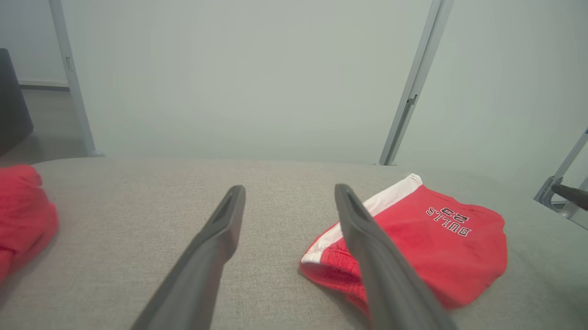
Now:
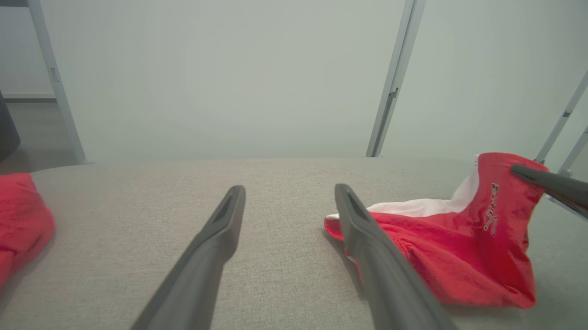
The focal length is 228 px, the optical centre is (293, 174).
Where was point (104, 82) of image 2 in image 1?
[118, 74]
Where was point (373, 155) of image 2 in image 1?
[386, 162]
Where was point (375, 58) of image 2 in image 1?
[395, 63]
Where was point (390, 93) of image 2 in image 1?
[409, 100]
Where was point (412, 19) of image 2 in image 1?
[436, 25]
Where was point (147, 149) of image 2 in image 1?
[158, 143]
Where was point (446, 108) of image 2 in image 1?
[465, 118]
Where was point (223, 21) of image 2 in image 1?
[242, 18]
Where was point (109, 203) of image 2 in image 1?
[116, 201]
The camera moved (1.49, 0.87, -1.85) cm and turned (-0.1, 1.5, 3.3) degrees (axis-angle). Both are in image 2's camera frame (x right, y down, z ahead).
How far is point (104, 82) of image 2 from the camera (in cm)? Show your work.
In image 1: (118, 74)
Lens distortion: too large to triangulate
Estimated depth ≈ 57.9 cm
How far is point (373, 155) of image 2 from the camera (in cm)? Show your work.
In image 1: (386, 162)
Lens distortion: small
Without the rotation = (386, 162) rotated by (0.1, -1.5, -3.3) degrees = (378, 157)
Shift in x = 378 - 373 = 5 px, too small to triangulate
Estimated depth ≈ 90.4 cm
